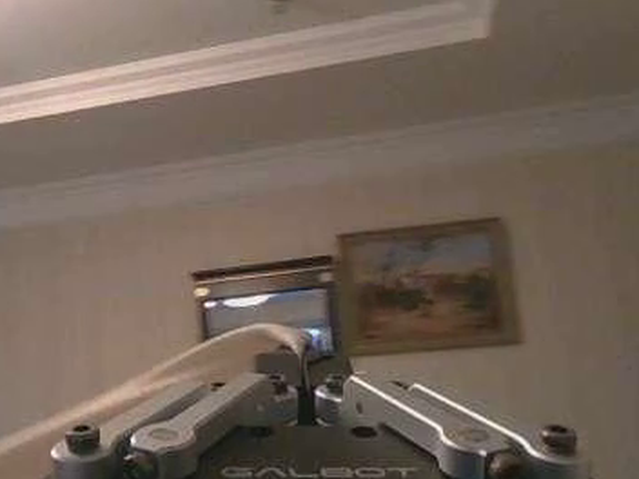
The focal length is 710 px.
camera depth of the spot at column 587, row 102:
143.4in.
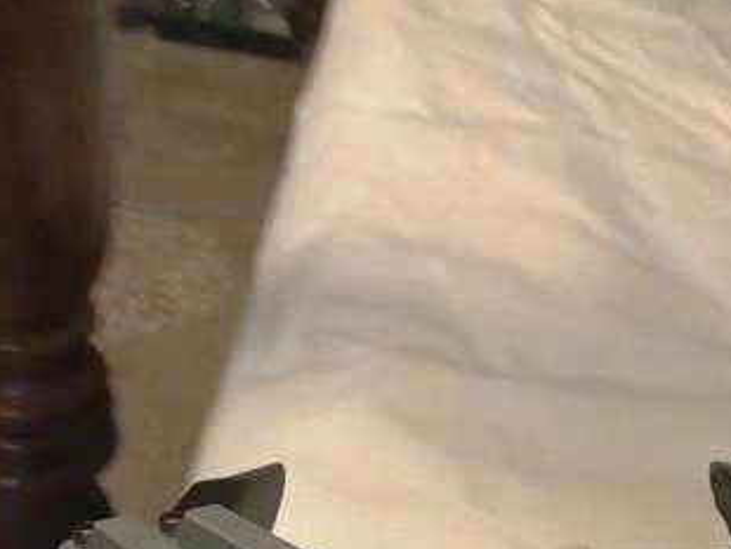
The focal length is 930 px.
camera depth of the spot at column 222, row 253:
68.7in.
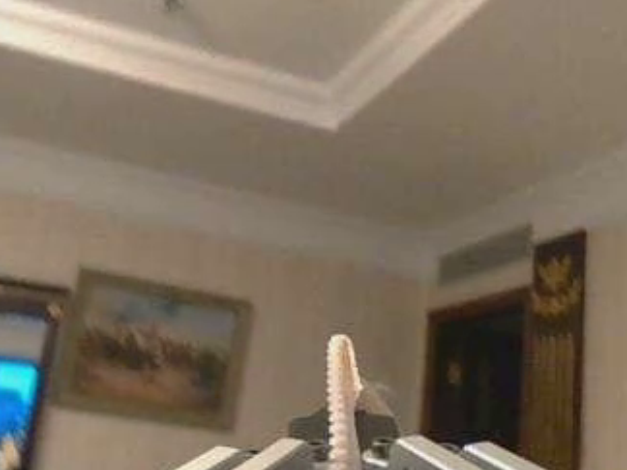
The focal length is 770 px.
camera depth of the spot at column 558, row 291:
120.0in.
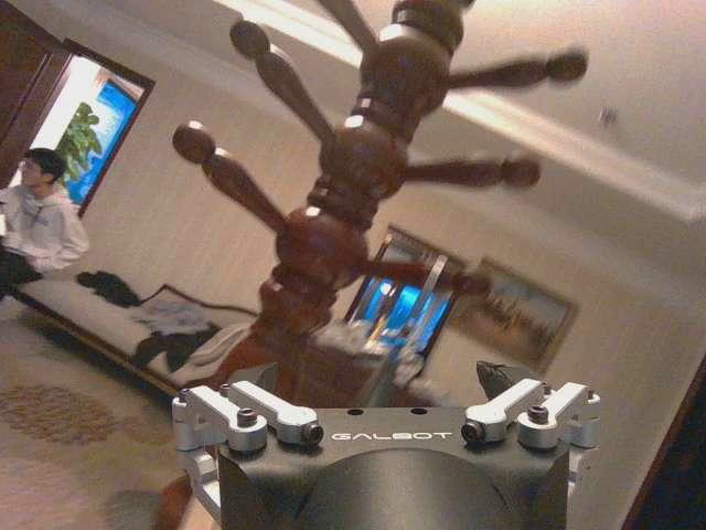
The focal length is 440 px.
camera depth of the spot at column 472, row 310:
134.4in.
